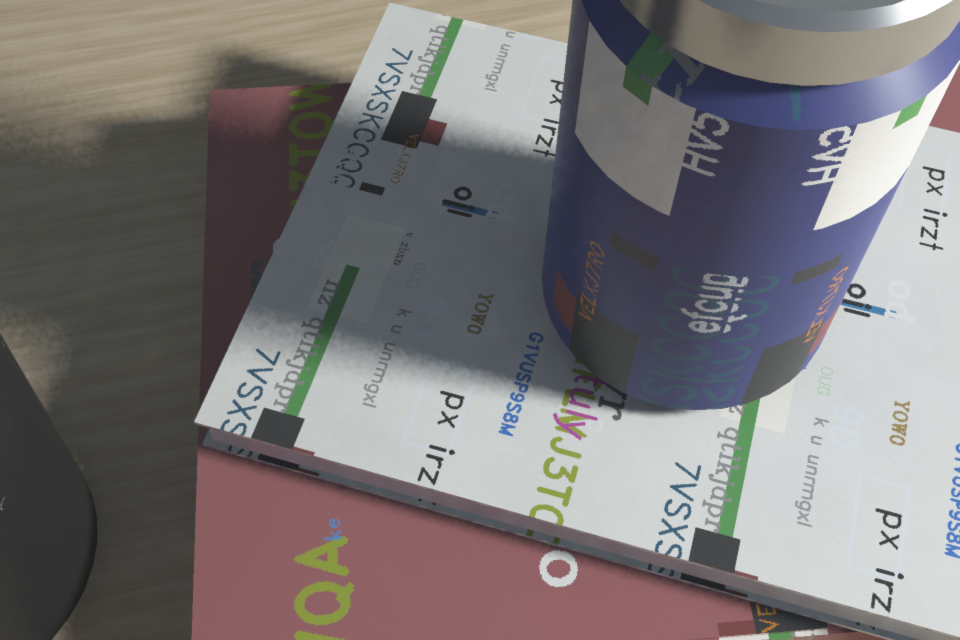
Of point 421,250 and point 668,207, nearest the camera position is point 668,207.
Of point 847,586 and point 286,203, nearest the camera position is point 847,586.
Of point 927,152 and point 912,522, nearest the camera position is point 912,522.
